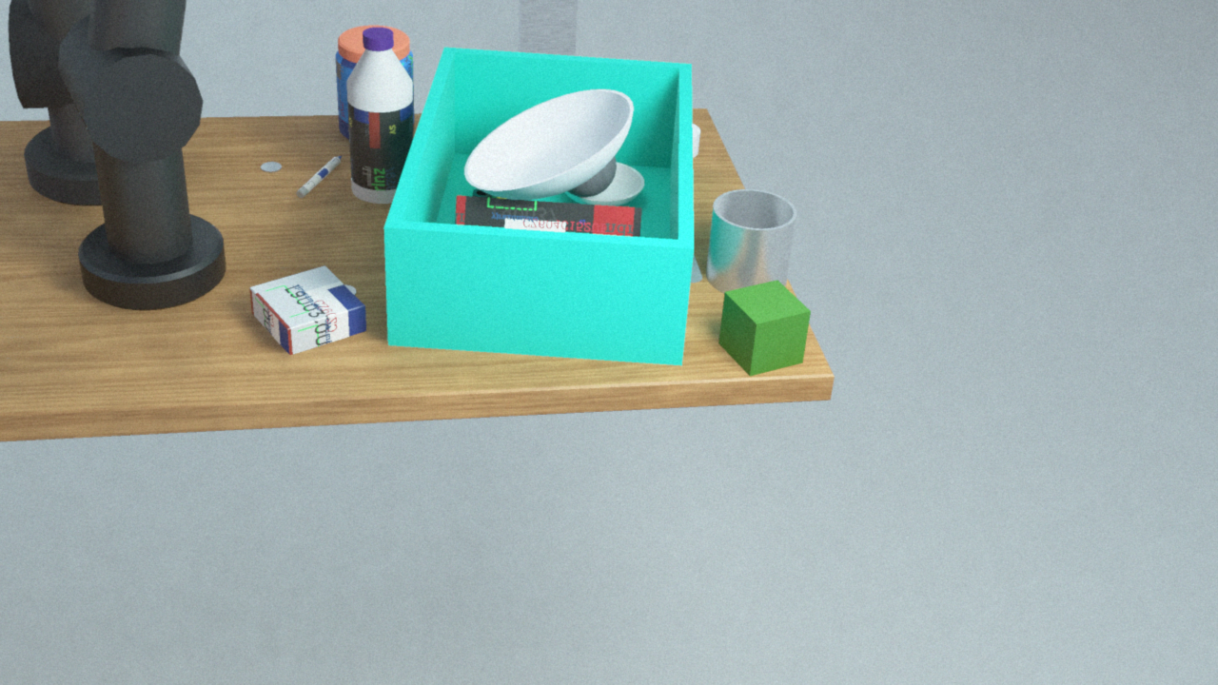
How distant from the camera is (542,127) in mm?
1451

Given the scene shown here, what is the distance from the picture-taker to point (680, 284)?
127.3 cm

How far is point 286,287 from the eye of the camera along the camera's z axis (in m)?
1.337

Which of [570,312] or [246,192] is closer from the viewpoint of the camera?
[570,312]

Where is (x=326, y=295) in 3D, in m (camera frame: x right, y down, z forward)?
(-0.251, -0.042, 1.331)

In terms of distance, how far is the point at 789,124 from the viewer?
12.420 ft

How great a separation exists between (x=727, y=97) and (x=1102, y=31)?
129.2 centimetres

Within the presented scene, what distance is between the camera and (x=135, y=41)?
4.041 ft

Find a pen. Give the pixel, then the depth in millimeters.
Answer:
(319, 177), 1552 millimeters

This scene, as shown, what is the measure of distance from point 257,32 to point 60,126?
270.2 centimetres

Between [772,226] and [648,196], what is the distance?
0.559 ft

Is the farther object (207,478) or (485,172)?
(207,478)

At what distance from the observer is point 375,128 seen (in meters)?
1.481

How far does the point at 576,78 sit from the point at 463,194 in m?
0.170

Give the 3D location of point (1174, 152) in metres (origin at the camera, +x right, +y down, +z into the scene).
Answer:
(1.426, -0.478, 3.772)

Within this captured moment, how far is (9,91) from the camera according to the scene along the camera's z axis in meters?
3.694

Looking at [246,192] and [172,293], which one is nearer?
[172,293]

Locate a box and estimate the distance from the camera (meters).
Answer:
(307, 309), 1.310 meters

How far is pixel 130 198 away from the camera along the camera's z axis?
130.7cm
